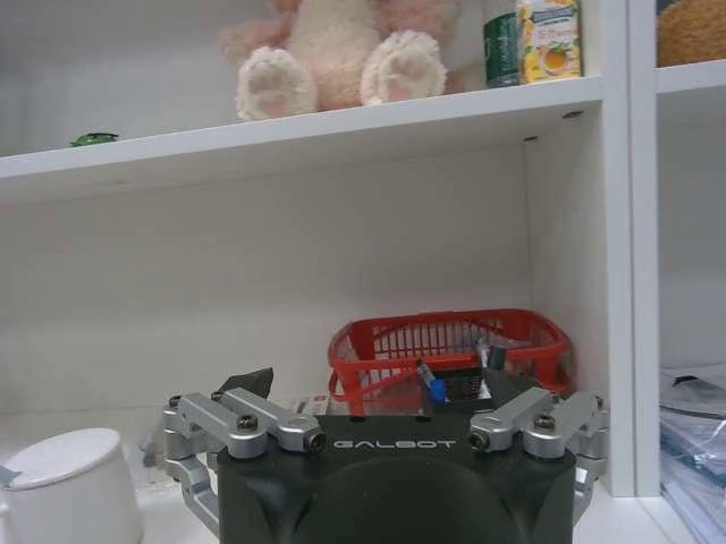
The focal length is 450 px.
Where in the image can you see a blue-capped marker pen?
[428,382]

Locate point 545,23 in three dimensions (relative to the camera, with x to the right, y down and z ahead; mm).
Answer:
(152, -204, 355)

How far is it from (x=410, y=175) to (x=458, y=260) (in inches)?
5.15

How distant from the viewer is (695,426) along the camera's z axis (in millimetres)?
378

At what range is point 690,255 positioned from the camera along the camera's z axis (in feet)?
1.84

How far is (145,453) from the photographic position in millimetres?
508

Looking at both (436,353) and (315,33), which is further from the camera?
(436,353)

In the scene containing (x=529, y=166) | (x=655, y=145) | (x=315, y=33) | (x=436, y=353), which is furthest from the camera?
(x=436, y=353)

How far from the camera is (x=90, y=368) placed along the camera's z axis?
2.252 feet

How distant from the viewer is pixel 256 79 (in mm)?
369

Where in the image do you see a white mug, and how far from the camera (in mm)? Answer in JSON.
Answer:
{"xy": [62, 476], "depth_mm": 327}

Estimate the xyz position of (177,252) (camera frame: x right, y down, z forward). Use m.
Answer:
(-0.259, -0.034, 0.641)

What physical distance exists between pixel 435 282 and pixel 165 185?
0.38 m

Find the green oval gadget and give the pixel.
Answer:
[94,139]

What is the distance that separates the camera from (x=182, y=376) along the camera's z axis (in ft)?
2.19

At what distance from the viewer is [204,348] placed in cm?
65.8

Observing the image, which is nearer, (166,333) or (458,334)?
(458,334)

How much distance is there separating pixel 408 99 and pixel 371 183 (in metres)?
0.23

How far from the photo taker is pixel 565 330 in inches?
18.29

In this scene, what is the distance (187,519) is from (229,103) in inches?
19.56
